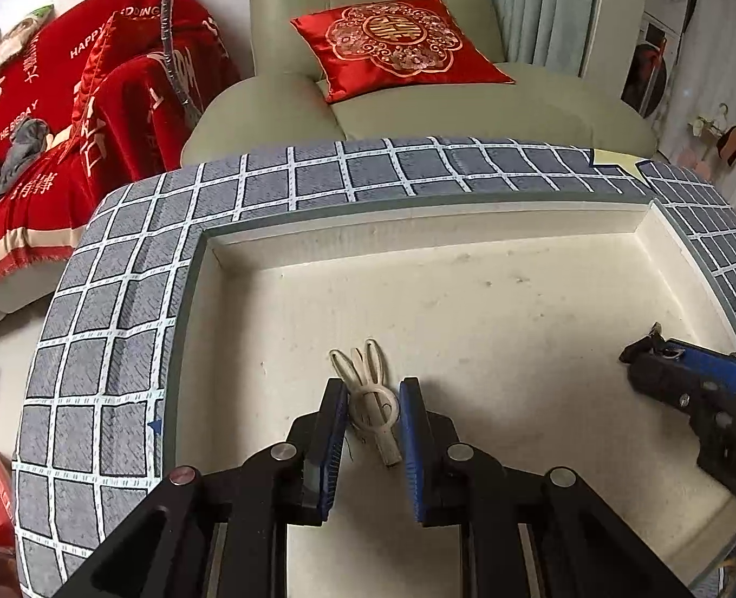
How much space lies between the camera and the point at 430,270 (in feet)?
0.557

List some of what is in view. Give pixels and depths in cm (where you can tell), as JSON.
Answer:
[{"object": "red printed throw", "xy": [45, 111]}, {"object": "cream rabbit-eared plastic hair clip", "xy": [369, 392], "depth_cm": 13.1}, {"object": "shallow cream rectangular tray", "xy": [479, 305], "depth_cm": 15.6}]

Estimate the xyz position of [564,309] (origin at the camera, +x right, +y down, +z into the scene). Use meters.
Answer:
(0.102, 0.005, 0.153)

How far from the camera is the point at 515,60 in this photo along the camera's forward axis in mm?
856

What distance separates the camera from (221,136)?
0.416 meters

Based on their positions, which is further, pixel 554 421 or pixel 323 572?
pixel 554 421

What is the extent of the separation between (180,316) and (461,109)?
1.855 ft

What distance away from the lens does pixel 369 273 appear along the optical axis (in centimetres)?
16.9

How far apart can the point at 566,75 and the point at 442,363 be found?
3.114ft

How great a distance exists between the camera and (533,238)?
0.598 ft

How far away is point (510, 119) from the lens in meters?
0.486

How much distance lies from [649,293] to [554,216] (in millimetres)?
85

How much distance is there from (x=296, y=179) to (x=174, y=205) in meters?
0.100

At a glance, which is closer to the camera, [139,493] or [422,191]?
[139,493]

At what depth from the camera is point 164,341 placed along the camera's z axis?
0.153m

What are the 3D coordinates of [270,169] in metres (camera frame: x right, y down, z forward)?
(-0.077, -0.102, 0.241)

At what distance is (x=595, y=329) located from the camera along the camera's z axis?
0.146 meters
